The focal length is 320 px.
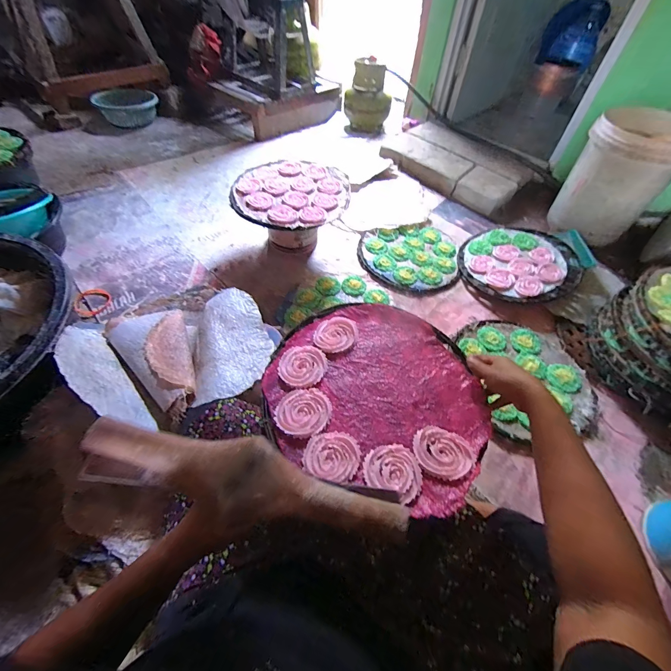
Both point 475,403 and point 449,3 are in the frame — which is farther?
point 449,3

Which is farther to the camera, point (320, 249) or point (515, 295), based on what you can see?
point (320, 249)

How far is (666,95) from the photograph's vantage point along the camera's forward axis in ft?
3.740

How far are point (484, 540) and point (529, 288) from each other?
783mm

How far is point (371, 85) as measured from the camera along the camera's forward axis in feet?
5.638

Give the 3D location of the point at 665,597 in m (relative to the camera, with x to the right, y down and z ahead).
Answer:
(0.609, 0.483, 0.586)

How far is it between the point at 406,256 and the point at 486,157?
84.5 cm

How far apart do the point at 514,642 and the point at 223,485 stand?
46.7cm

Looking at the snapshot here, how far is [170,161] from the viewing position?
1493 millimetres

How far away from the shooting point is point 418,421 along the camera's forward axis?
50.0cm

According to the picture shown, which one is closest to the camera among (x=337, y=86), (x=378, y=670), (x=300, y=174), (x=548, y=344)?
(x=378, y=670)

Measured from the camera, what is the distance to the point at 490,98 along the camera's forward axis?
6.095 ft

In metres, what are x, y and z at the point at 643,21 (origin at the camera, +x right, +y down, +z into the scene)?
(1.078, -1.098, 1.111)

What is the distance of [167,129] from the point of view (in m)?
1.790

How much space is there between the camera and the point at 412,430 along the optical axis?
493 mm

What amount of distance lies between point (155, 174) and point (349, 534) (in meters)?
1.567

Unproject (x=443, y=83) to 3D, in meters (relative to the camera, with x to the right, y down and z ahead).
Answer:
(0.567, -1.318, 1.660)

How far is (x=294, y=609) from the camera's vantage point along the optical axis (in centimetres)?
42.6

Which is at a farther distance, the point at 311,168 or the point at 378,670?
the point at 311,168

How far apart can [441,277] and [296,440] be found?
0.819 metres

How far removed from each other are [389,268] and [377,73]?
130.3cm

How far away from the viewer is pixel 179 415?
0.606 m

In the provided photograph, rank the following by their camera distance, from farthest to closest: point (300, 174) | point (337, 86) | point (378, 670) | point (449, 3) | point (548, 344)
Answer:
point (337, 86) → point (449, 3) → point (300, 174) → point (548, 344) → point (378, 670)
